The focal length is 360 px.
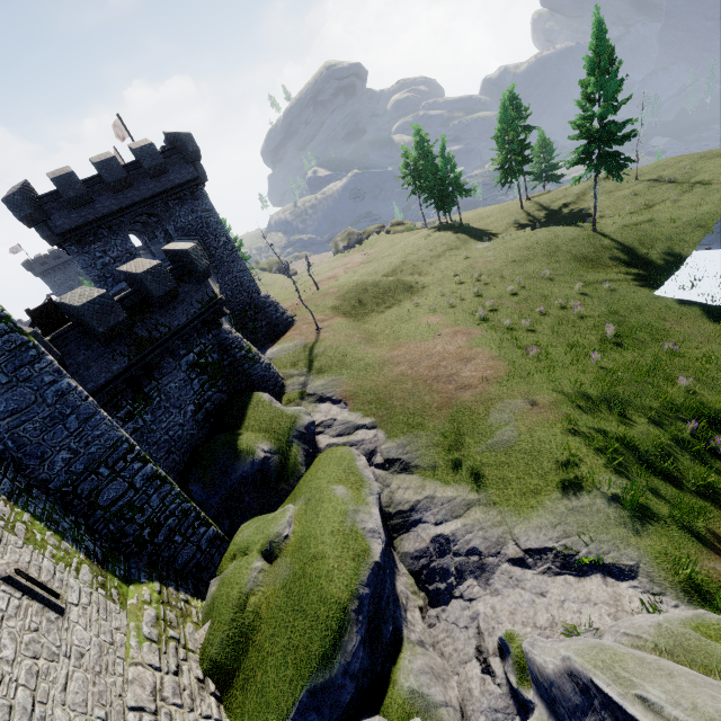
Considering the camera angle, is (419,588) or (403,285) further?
(403,285)

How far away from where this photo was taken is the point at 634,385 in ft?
54.2

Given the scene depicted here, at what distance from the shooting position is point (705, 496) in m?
11.3

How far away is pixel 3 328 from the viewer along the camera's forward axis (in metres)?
9.27

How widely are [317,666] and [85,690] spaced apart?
464 cm

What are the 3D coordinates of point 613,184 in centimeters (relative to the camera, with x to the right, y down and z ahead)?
(3034, -2115, 4325)

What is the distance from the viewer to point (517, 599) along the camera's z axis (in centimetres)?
984

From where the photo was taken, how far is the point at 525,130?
149ft

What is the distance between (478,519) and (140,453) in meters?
11.6

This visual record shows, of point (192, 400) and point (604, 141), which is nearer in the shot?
point (192, 400)

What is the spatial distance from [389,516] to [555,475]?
22.0ft

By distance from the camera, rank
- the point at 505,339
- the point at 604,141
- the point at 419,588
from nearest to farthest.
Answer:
the point at 419,588
the point at 505,339
the point at 604,141

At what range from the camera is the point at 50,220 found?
72.4ft

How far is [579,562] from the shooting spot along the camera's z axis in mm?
9672

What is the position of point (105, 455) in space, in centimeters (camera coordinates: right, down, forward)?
(-780, 291, 1102)

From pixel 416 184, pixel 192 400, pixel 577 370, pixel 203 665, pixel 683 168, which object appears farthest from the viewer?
pixel 416 184

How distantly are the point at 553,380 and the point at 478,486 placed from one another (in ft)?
21.4

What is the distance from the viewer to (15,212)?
21266 millimetres

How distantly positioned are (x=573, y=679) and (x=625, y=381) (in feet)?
47.8

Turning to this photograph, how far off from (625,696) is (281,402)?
19.5m

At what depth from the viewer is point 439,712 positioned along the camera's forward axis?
8484 millimetres

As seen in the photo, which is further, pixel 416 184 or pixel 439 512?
pixel 416 184

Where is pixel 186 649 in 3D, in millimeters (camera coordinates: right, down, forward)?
(-4723, 7840, 9781)
